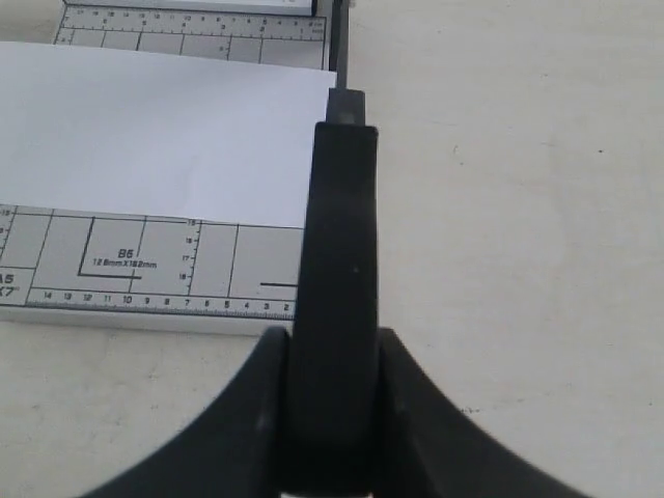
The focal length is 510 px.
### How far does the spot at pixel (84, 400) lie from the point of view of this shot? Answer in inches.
11.1

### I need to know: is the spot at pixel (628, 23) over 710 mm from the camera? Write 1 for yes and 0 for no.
0

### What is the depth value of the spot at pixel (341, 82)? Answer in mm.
313

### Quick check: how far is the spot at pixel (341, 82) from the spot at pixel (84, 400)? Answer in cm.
23.4

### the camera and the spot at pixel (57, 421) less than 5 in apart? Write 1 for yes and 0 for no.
0

